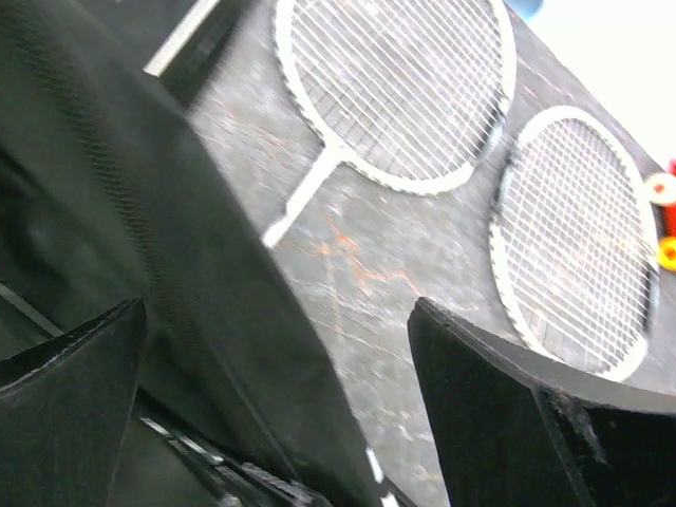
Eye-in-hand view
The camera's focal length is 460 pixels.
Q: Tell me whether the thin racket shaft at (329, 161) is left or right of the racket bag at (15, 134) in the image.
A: Right.
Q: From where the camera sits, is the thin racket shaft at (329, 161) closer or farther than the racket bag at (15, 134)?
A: Farther.
